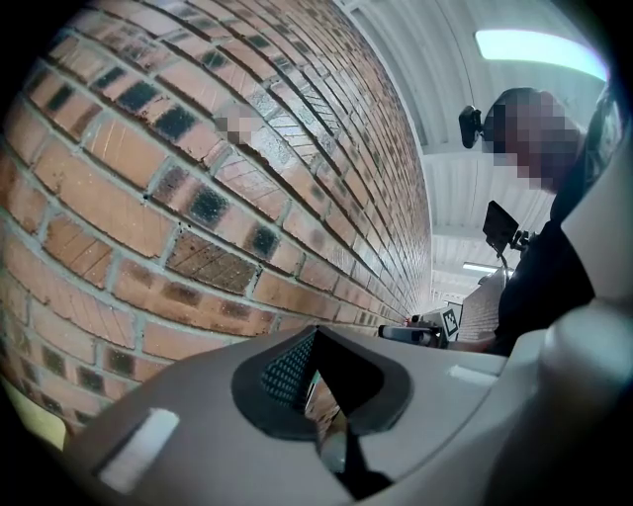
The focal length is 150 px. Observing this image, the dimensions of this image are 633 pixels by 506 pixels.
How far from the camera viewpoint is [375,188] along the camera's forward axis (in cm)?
44.8

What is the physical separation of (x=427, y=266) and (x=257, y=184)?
2600 mm

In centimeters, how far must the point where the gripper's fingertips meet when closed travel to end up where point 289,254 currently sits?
15.9

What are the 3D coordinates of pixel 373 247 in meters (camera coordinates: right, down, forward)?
(0.187, -0.014, 0.476)

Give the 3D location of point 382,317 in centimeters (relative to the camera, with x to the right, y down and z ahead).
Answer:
(31.9, 32.3, 66.0)

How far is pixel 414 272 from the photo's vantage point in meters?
1.167

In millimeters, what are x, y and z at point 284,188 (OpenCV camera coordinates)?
(-52, -103, 228)

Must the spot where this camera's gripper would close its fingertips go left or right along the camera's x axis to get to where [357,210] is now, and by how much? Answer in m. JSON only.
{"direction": "right", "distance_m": 0.101}

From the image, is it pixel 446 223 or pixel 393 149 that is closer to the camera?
pixel 393 149

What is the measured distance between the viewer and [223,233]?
0.572ft

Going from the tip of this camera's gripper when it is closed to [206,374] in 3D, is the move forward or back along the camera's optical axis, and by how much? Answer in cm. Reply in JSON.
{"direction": "back", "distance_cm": 6.8}

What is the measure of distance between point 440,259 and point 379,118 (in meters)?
4.092

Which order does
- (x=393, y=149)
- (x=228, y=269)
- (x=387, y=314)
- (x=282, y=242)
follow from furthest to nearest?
(x=387, y=314) > (x=393, y=149) > (x=282, y=242) > (x=228, y=269)

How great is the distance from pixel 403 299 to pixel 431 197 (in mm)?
1881

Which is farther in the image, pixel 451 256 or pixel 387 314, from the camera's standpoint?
pixel 451 256

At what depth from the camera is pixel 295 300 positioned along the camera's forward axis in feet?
0.889

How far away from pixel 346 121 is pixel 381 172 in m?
0.228

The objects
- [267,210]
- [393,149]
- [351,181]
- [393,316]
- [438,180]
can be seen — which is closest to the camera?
[267,210]

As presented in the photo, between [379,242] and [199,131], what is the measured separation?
21.30 inches

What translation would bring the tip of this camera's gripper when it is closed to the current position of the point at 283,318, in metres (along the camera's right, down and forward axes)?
(-0.069, 0.069, 0.146)

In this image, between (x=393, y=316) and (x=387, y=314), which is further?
(x=393, y=316)

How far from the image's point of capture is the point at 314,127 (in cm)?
25.0

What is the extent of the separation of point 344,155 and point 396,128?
0.596m

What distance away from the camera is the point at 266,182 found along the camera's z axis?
20.6 cm

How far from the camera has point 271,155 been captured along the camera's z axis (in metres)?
0.203

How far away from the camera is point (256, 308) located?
0.218 metres

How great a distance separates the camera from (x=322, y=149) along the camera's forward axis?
0.896 ft
